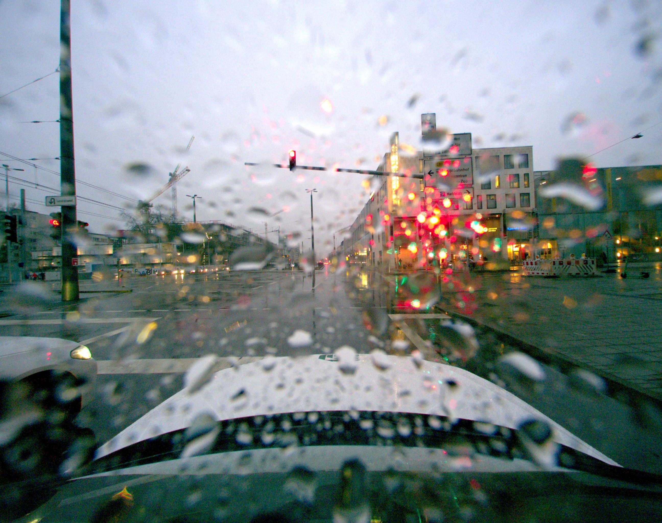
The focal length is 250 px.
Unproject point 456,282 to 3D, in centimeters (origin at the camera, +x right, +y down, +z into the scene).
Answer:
(685, 128, 1407)

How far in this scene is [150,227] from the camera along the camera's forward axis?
73.7 m

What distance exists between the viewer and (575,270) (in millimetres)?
14744

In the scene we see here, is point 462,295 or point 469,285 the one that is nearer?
point 462,295

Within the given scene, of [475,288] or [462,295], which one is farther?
[475,288]

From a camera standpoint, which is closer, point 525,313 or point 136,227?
point 525,313

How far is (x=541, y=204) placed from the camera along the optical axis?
47.4 meters

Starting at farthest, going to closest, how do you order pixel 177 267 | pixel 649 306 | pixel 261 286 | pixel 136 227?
pixel 136 227
pixel 177 267
pixel 261 286
pixel 649 306

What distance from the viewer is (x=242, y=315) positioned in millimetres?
7163

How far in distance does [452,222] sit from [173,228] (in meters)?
78.9

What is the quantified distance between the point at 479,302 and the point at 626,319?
3305 mm

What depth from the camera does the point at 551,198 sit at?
4740 cm

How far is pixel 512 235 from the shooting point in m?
47.6

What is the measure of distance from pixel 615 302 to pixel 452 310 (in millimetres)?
4448

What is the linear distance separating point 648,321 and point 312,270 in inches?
1546

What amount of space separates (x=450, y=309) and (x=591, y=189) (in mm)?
62167

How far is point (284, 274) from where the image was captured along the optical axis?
129ft

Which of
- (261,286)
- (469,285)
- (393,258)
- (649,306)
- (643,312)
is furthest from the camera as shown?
(393,258)

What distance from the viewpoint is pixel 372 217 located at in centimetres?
6059

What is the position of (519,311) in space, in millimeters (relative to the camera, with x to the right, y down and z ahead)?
(4775, 1326, 6436)

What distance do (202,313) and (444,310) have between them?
7113 millimetres

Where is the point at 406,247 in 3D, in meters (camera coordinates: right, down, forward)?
(14.62, -2.66, 51.04)

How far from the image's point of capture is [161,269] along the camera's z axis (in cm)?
6452
